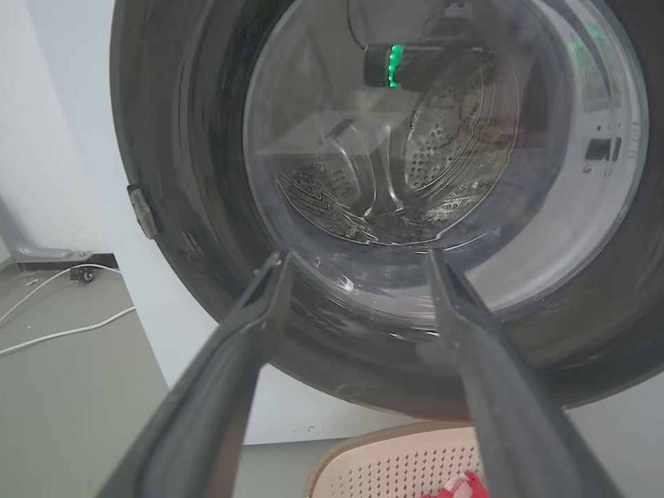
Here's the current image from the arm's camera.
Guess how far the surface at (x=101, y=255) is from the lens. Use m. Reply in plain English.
Depth: 1.063 m.
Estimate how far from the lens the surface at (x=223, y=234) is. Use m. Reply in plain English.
That's 0.335 m.
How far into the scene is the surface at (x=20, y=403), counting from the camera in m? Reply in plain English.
The depth is 0.694 m.
